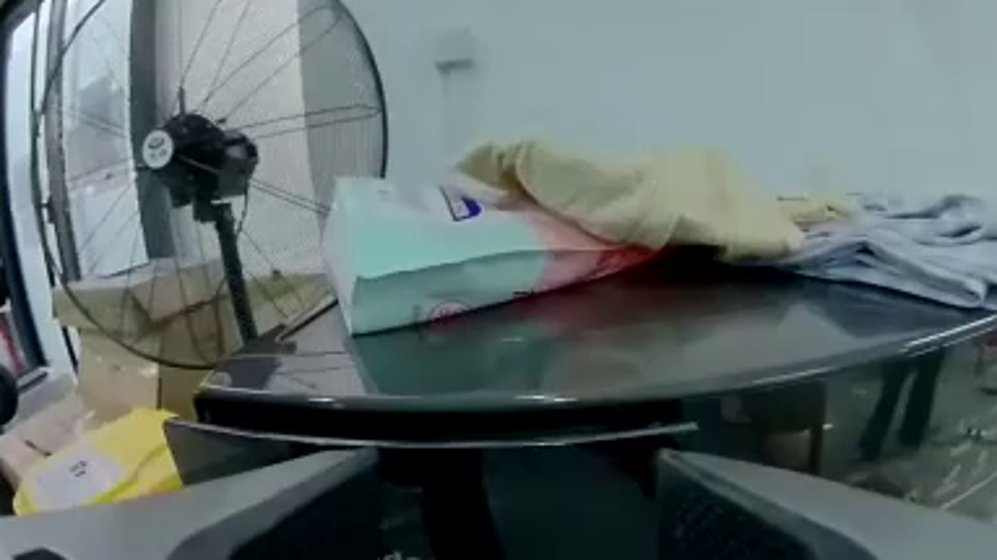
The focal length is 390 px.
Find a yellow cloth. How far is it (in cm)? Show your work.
Location: (631, 194)
Edge pixels: (626, 241), (636, 158)
Size in the image = √((636 - 626)² + (241 - 158)²) = 84 px
Physical size ≈ 4.7 cm
Distance from the camera = focal length · physical size / size in the image = 390 · 4.7 / 84 = 21.8 cm
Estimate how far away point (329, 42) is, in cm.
83.3
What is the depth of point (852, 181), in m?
0.81
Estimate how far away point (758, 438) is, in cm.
11.3
